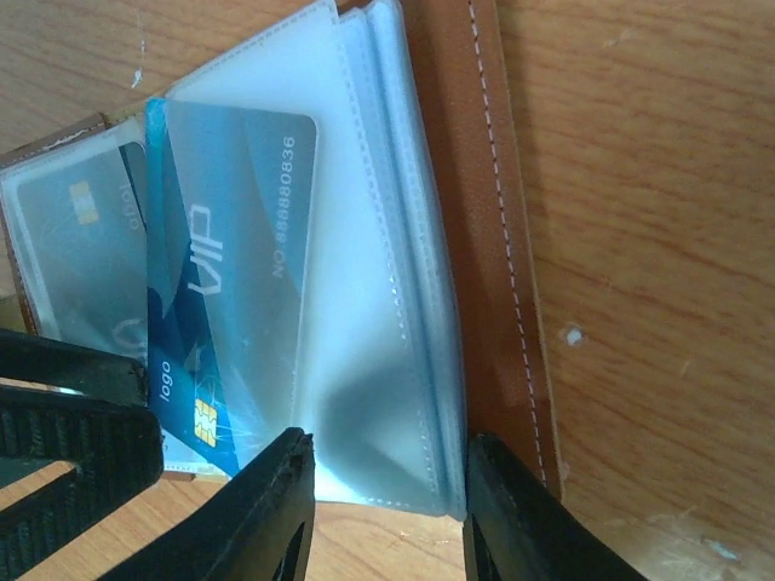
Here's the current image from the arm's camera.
Q1. To bring the brown card holder near (455, 49) to the blue credit card near (230, 170), should the robot move it toward the left or the right side of the image?
(A) right (B) left
A1. B

Q2. which direction should the gripper slide sideways so it gets farther from the grey VIP card near (81, 218)?
(A) left (B) right
A2. B

Q3. would the gripper's fingertips end up short of the grey VIP card near (81, 218) after going 4 inches forward?
(A) No (B) Yes
A3. A

Q4. Considering only vertical motion in the image, which direction moves the gripper away from the blue credit card near (230, 170)?
(A) down (B) up
A4. A

Q5. Would going 2 inches forward leave the gripper's fingertips short of the blue credit card near (230, 170)?
(A) Yes (B) No
A5. B

Q6. Compared with the brown card holder near (455, 49), is the grey VIP card near (81, 218) closer to the camera or farther from it?
(A) closer (B) farther
A6. B

